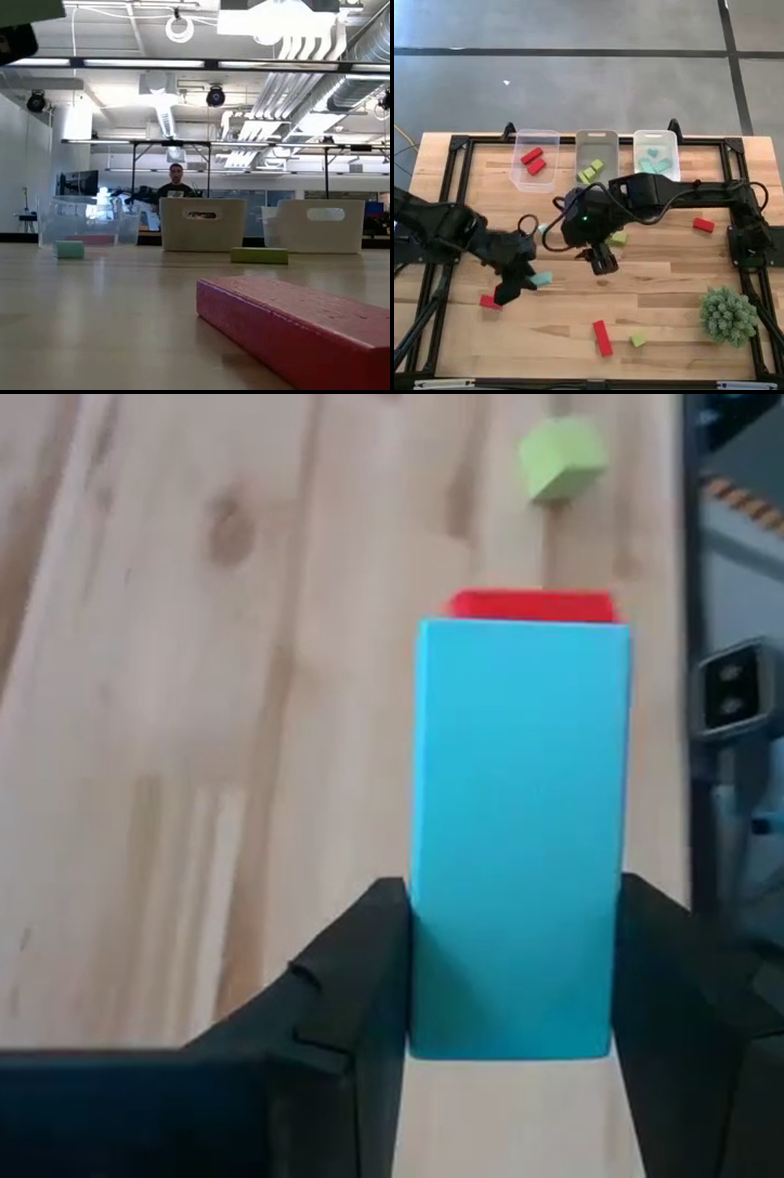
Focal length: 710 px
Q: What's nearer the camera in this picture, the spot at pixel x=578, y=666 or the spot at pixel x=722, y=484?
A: spot at pixel x=578, y=666
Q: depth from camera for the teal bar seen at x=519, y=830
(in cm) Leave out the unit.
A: 9.7
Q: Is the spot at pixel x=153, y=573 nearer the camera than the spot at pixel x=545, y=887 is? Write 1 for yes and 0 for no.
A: 0
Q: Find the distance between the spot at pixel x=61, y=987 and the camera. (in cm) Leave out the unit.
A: 24.4
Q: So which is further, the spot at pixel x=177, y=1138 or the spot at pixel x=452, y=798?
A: spot at pixel x=452, y=798
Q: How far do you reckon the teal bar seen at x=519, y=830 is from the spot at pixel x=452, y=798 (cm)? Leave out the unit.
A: 1.0
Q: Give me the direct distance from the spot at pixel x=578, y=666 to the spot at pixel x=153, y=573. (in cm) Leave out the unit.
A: 23.8
